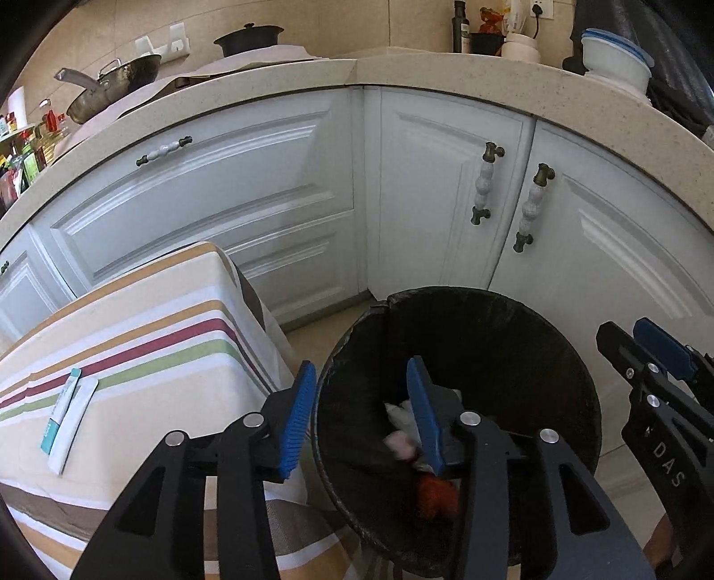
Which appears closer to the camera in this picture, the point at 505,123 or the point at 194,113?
the point at 505,123

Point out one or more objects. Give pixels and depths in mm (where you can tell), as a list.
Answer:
- striped cloth [147,339]: 162 mm
- teal-and-white packet [60,408]

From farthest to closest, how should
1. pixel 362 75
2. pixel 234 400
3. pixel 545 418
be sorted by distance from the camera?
pixel 362 75, pixel 545 418, pixel 234 400

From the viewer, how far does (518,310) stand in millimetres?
263

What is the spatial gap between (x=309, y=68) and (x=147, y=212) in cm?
42.9

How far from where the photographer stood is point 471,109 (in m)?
0.280

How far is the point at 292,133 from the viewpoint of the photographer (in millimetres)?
472

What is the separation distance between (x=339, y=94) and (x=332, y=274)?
19.44 inches

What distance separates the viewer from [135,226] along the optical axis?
16.28 inches

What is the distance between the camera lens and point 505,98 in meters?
0.209

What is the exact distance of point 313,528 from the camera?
0.368ft

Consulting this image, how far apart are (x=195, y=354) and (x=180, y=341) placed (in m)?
0.020

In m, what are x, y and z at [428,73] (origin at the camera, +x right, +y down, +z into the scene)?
(0.096, -0.321, 0.281)

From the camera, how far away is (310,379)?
11.2 centimetres

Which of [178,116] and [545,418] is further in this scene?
[178,116]

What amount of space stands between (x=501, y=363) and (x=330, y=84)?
56.7 centimetres

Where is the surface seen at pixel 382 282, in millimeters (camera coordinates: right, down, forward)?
(62, -49, 778)

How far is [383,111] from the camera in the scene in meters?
0.448
